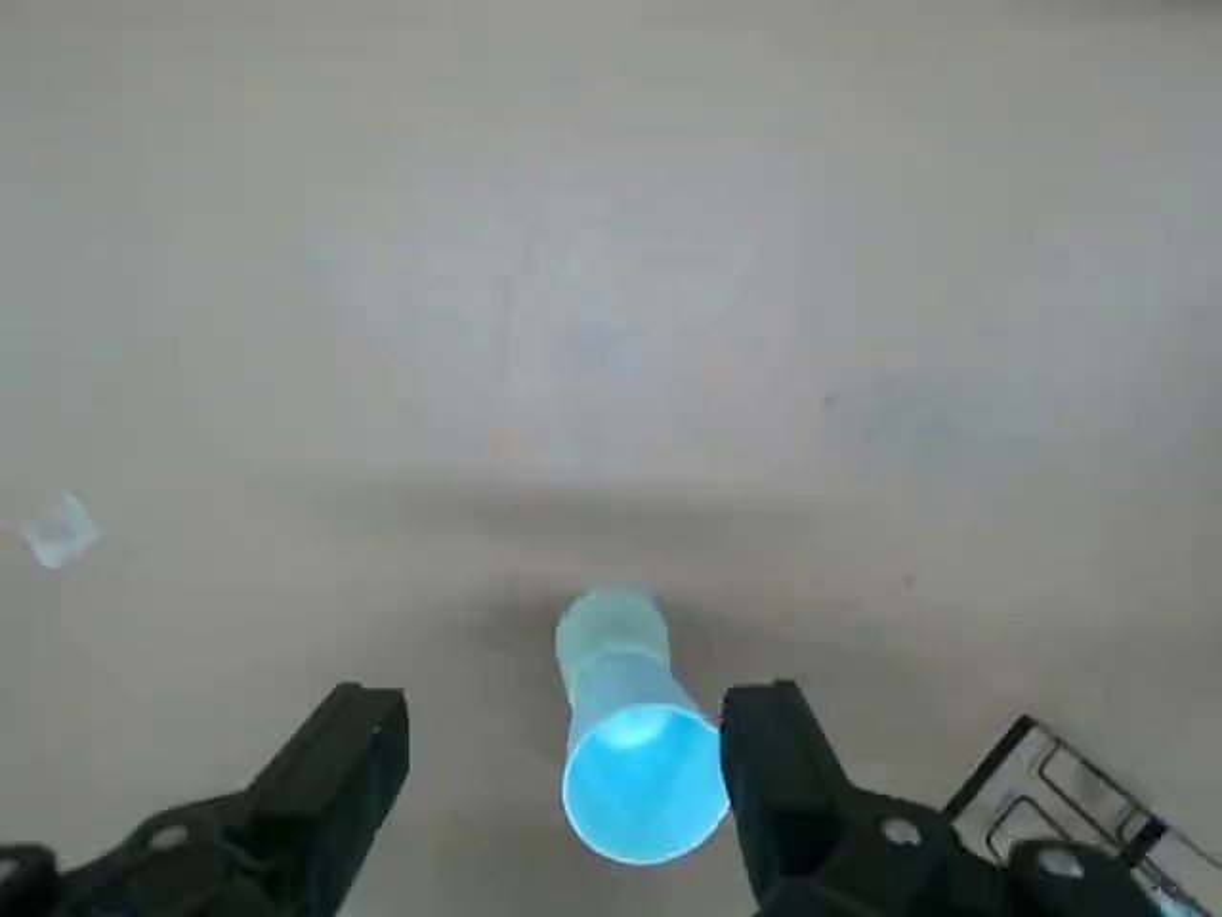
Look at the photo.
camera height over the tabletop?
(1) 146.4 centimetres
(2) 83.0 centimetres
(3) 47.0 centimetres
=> 3
